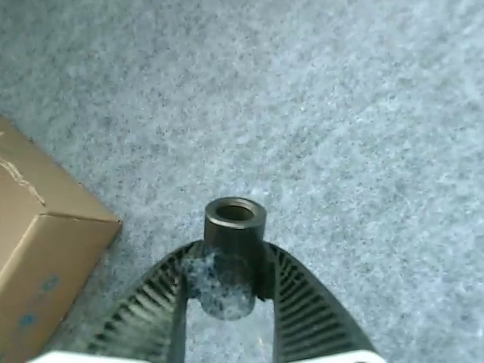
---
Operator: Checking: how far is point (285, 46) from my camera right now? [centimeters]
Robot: Approximately 18.5 cm.
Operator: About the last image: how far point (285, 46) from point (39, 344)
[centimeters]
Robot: Approximately 21.4 cm.
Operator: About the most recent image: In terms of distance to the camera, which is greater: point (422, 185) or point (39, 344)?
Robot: Point (39, 344).
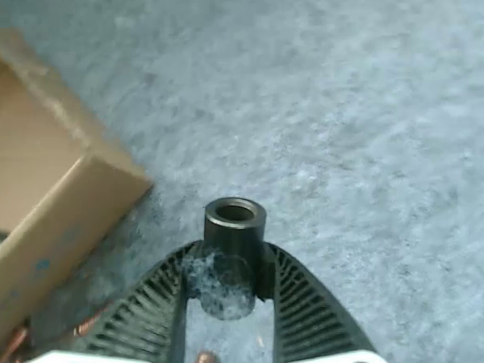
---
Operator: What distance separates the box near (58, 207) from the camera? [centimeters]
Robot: Approximately 16.6 cm.
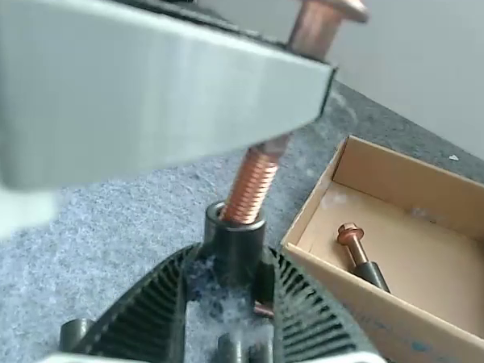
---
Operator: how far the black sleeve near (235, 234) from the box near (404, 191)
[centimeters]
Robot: Approximately 26.5 cm.
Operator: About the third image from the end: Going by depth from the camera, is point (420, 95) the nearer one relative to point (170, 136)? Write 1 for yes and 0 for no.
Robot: 1
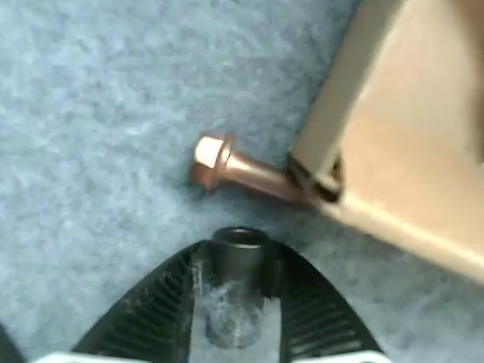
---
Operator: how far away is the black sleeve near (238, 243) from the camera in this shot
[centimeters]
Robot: Approximately 10.5 cm.
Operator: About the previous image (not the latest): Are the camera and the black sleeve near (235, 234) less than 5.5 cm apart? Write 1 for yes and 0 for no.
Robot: 0
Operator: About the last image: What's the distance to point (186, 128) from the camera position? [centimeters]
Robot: Approximately 11.1 cm.
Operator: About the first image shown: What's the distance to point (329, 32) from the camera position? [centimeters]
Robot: Approximately 17.7 cm.
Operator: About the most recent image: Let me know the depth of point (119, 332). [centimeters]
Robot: Approximately 8.3 cm.
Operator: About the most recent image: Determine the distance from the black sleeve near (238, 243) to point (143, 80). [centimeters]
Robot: Approximately 5.5 cm.
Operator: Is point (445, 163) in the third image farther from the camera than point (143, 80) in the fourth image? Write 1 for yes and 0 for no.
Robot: 1
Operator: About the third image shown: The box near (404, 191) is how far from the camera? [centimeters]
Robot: Approximately 32.1 cm.
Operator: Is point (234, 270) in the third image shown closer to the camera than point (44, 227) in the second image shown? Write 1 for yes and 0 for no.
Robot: 1
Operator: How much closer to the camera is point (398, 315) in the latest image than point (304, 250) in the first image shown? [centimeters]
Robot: 4.4 cm.
